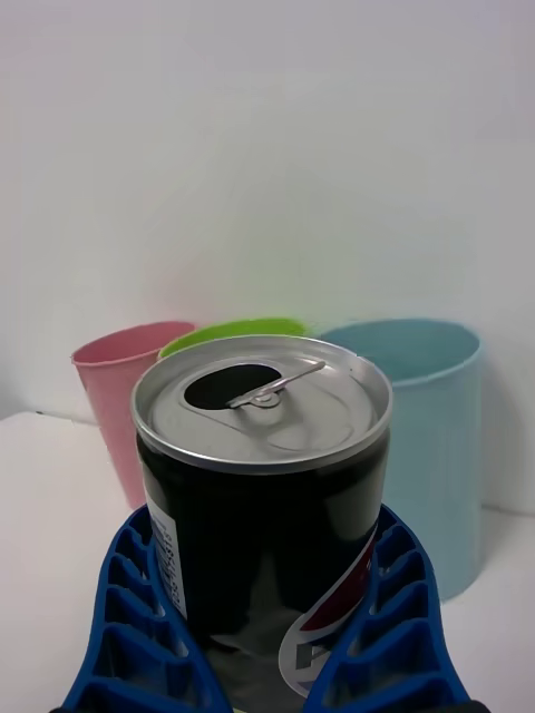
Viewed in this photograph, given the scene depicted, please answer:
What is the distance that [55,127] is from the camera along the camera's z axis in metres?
0.626

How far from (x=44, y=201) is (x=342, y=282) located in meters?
0.525

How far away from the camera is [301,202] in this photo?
1.536 feet

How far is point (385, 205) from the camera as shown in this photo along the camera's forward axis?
1.386 ft

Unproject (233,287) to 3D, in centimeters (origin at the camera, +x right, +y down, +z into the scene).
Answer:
(-3.8, -9.2, 56.2)

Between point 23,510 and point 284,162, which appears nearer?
point 284,162

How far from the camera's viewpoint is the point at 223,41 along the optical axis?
1.465 feet

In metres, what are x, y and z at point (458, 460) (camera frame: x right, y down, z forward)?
(0.154, 0.079, 0.342)

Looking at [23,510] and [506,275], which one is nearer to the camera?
[506,275]

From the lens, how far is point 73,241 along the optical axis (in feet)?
2.309

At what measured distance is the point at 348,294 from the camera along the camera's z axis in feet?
1.574

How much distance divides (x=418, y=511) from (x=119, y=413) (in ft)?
1.137

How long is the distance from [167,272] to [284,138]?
251 mm

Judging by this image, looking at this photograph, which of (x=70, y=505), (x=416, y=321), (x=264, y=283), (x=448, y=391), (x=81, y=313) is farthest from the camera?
(x=81, y=313)

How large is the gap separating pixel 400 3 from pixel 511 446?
16.35 inches

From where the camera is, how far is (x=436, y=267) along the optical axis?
41.9 centimetres

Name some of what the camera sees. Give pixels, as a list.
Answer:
- can (261, 491)

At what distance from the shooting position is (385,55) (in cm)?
37.5
